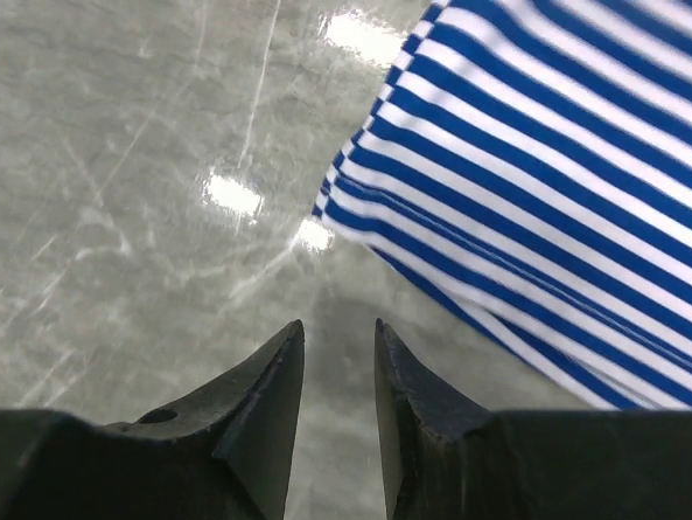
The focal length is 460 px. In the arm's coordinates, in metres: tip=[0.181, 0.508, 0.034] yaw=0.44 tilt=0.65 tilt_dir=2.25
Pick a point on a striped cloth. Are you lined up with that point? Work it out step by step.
Striped cloth: at (529, 166)
Where the gripper would land if it went straight down: (348, 317)
Error right in the picture ≈ 0.058 m
Error up in the picture ≈ 0.052 m
Picture right, in the arm's axes = (cos(yaw), sin(yaw)) = (cos(0.44), sin(0.44)) = (0.905, 0.426)
Picture up, in the arm's axes = (-sin(yaw), cos(yaw)) = (-0.426, 0.905)
Move = error right · picture right + error up · picture up = 0.058 · (0.905, 0.426) + 0.052 · (-0.426, 0.905) = (0.030, 0.072) m
New position = tip + move = (0.181, 0.508) + (0.030, 0.072) = (0.211, 0.580) m
Length of the move = √(0.030² + 0.072²) = 0.078 m
Lined up (within 0.02 m)? 0.078 ≥ 0.02, so no
